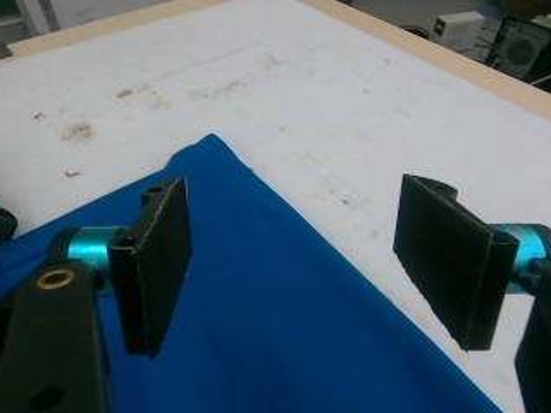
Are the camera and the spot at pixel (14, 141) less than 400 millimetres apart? yes
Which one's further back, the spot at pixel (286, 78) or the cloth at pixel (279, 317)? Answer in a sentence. Comparing how far the spot at pixel (286, 78) and the cloth at pixel (279, 317) are from the camera, the farther is the spot at pixel (286, 78).
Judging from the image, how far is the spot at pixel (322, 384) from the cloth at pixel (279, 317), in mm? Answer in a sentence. In the real scene, the spot at pixel (322, 384) and the cloth at pixel (279, 317) are separated by 40 millimetres, point to point.
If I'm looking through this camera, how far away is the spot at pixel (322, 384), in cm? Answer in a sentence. The spot at pixel (322, 384) lies at roughly 18.2 centimetres from the camera.
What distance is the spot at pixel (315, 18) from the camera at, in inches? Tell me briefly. The depth of the spot at pixel (315, 18) is 18.9 inches.
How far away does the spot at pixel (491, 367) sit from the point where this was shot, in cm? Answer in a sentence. The spot at pixel (491, 367) is at a depth of 19.3 centimetres.
